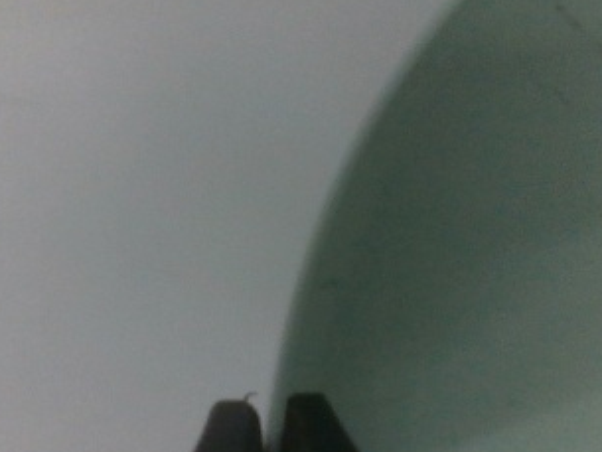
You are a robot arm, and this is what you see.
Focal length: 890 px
<question>If I'm looking through this camera, how far away is the spot at pixel (32, 125)?
Options: 0.26 m | 0.16 m</question>
<answer>0.26 m</answer>
<question>what's the real distance the spot at pixel (441, 158) to the spot at pixel (462, 370)
Options: 0.04 m | 0.05 m</question>
<answer>0.04 m</answer>
<question>please estimate depth for the spot at pixel (462, 370)
Options: 0.16 m | 0.25 m</question>
<answer>0.16 m</answer>
